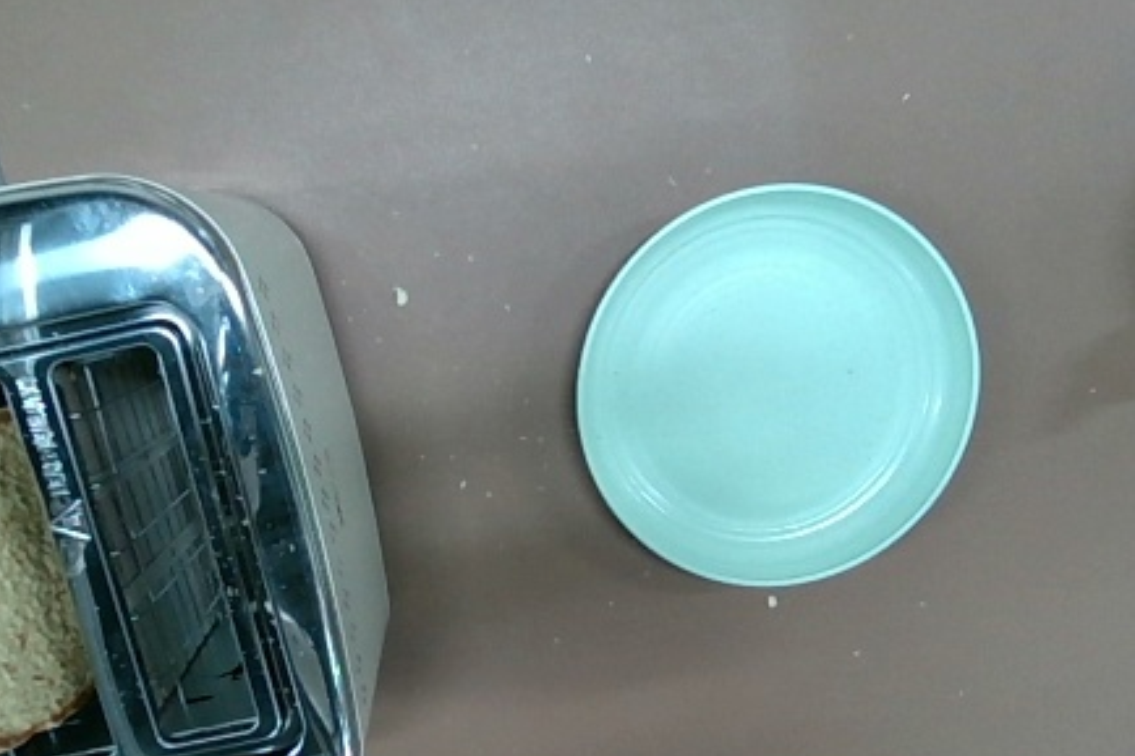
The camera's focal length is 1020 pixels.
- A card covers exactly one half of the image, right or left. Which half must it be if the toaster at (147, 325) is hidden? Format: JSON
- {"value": "left"}
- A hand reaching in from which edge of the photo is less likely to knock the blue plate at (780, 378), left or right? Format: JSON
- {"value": "left"}
